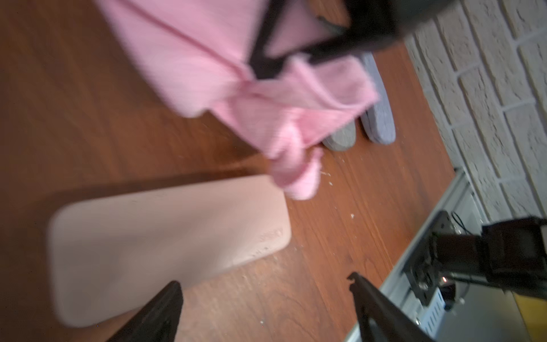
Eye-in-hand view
1. How far should you strafe to line up with the pale pink eyeglass case seen at (165, 245) (cm)?
7.6 centimetres left
2. How far is the pink cloth seen at (266, 97) from the fingertips, broken down into sideways, up-down and forward-back (cm)?
0.2 centimetres left, 7.4 centimetres up, 5.6 centimetres forward
